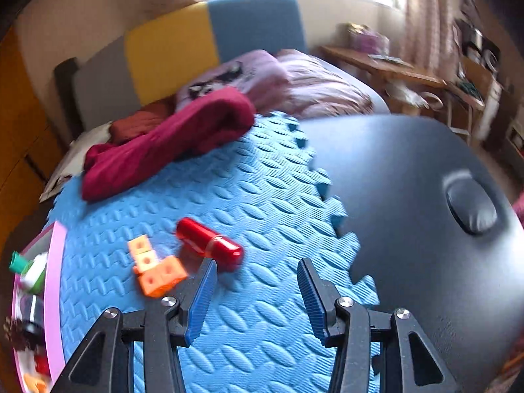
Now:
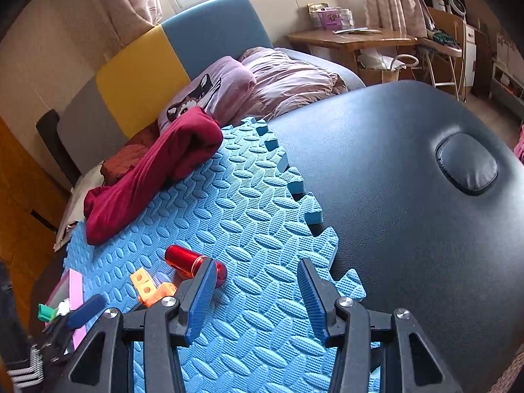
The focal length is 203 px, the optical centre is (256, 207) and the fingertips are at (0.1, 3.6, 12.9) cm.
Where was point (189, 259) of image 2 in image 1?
[204, 236]
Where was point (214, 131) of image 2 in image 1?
[250, 114]
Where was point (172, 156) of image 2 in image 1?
[200, 127]
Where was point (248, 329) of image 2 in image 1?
[259, 322]
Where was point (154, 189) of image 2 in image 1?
[170, 157]
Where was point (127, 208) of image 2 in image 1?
[136, 170]
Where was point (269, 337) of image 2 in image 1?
[281, 333]
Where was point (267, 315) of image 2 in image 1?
[281, 309]
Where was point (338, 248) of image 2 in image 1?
[358, 254]
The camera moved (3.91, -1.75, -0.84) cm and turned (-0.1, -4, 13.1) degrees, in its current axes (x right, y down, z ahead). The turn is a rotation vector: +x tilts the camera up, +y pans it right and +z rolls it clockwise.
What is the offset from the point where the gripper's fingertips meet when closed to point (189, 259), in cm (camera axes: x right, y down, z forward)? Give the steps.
Same point in image 1: (204, 236)
Lens distortion: too large to triangulate
Estimated depth ~ 18.2 cm
Right of the camera ~ -6.4 cm
Down from the camera ~ 4.9 cm
From the fingertips = (right, down, depth) - fingertips = (-6.4, 4.9, 18.2) - (0.1, 3.6, 12.9) = (-6.5, 1.3, 5.3) cm
Would the fingertips close on that exact spot? no
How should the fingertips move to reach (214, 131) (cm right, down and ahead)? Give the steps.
Same point in image 1: (250, 114)
Lens distortion: small
With the camera's turn undone = (250, 114) rotated by (0.1, 4, -13.1) degrees = (243, 116)
Parallax in x = 243 - 214 = 29 px
Pixels from centre = 243 - 256 = -13 px
Depth = (focal length * move right - pixels from centre * move ahead) / parallax = (203 * 3.91 - (-13) * (-0.84)) / 29 = (793.73 - 10.92) / 29 = 782.81 / 29 = 27.0 cm
Right of the camera ~ -5.9 cm
Down from the camera ~ -10.8 cm
From the fingertips = (right, down, depth) - fingertips = (-5.9, -10.8, 27.0) - (0.1, 3.6, 12.9) = (-6.0, -14.4, 14.1) cm
Would the fingertips close on that exact spot? no
